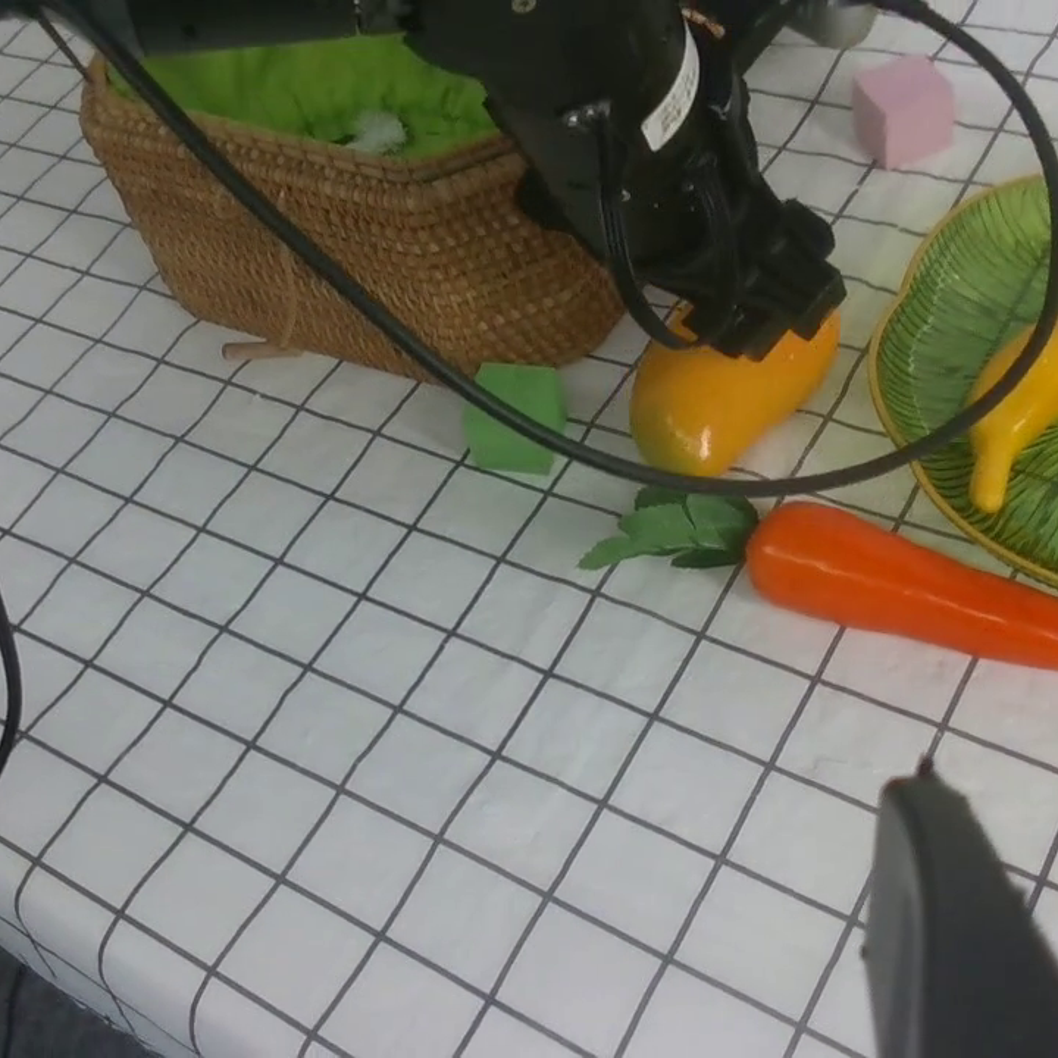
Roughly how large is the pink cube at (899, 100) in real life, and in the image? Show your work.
Real size ≈ 5.2 cm
Endpoints: (886, 62), (921, 159)
Apparent size = √((921 − 886)² + (159 − 62)²) = 103 px
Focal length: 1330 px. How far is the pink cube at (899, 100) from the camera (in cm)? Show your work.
Depth = focal length × real size ÷ apparent size = 1330 × 5.2 ÷ 103 = 67.1 cm
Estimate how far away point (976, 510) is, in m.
0.524
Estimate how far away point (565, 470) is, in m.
0.593
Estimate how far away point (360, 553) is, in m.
0.590
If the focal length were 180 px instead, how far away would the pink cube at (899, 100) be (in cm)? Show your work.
Depth = focal length × real size ÷ apparent size = 180 × 5.2 ÷ 103 = 9.1 cm
